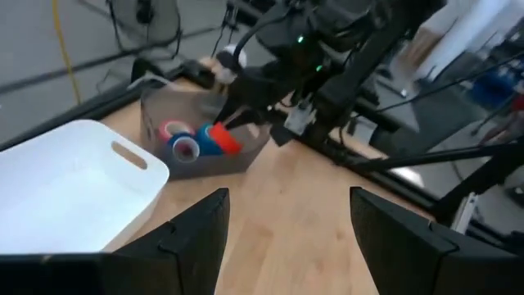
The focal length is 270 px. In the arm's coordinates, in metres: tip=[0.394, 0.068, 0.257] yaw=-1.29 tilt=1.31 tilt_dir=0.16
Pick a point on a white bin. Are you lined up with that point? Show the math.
White bin: pixel (74, 188)
Going straight down, the gripper lands: below the image
Gap right in the image ~ -0.173 m
Gap up in the image ~ 0.166 m
Image right, in the arm's axes = (cos(yaw), sin(yaw)) = (cos(-1.29), sin(-1.29)) = (0.277, -0.961)
Image up, in the arm's axes = (-sin(yaw), cos(yaw)) = (0.961, 0.277)
Move = gap right * image right + gap up * image up = -0.173 * (0.277, -0.961) + 0.166 * (0.961, 0.277) = (0.112, 0.212) m
New position = tip + move = (0.394, 0.068) + (0.112, 0.212) = (0.506, 0.280) m
Distance to move = sqrt(0.112**2 + 0.212**2) = 0.240 m
Lined up (within 0.02 m)? 0.240 >= 0.02, so no
